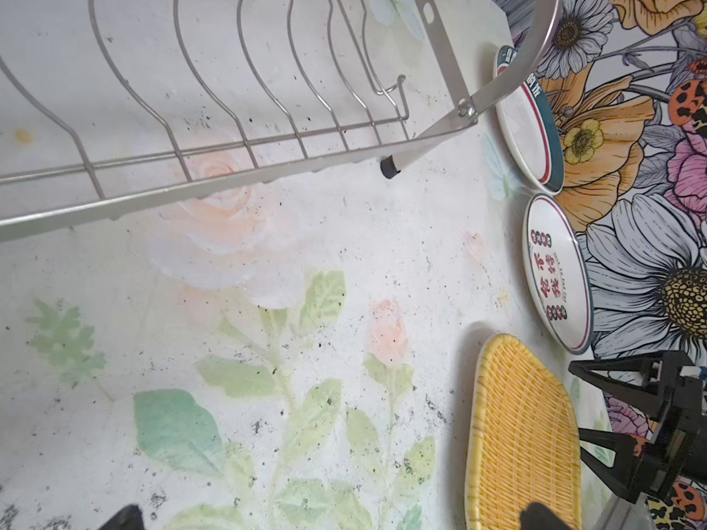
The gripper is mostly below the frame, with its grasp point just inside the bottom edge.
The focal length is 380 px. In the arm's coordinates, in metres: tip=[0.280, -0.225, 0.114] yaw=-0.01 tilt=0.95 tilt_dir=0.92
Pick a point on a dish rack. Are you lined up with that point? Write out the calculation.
Dish rack: at (158, 131)
Going straight down, the gripper lands at: (186, 475)
Gap right in the image ~ -0.029 m
Gap up in the image ~ 0.160 m
Image right, in the arm's axes = (cos(yaw), sin(yaw)) = (cos(-0.01), sin(-0.01)) = (1.000, -0.010)
Image up, in the arm's axes = (-sin(yaw), cos(yaw)) = (0.010, 1.000)
Move = gap right * image right + gap up * image up = -0.029 * (1.000, -0.010) + 0.160 * (0.010, 1.000) = (-0.027, 0.160) m
New position = tip + move = (0.280, -0.225) + (-0.027, 0.160) = (0.253, -0.065) m
Length of the move = sqrt((-0.027)**2 + 0.160**2) = 0.162 m
Lined up (within 0.02 m)? 0.162 >= 0.02, so no
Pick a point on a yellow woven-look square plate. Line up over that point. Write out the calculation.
Yellow woven-look square plate: at (523, 454)
Going straight down, the gripper lands at: (186, 475)
Gap right in the image ~ 0.294 m
Gap up in the image ~ -0.009 m, ignoring height (the point only appears above the landing spot because of the viewpoint)
Image right, in the arm's axes = (cos(yaw), sin(yaw)) = (cos(-0.01), sin(-0.01)) = (1.000, -0.010)
Image up, in the arm's axes = (-sin(yaw), cos(yaw)) = (0.010, 1.000)
Move = gap right * image right + gap up * image up = 0.294 * (1.000, -0.010) + (-0.009) * (0.010, 1.000) = (0.294, -0.012) m
New position = tip + move = (0.280, -0.225) + (0.294, -0.012) = (0.574, -0.237) m
Length of the move = sqrt(0.294**2 + (-0.012)**2) = 0.294 m
Already lined up (within 0.02 m)? 0.294 >= 0.02, so no
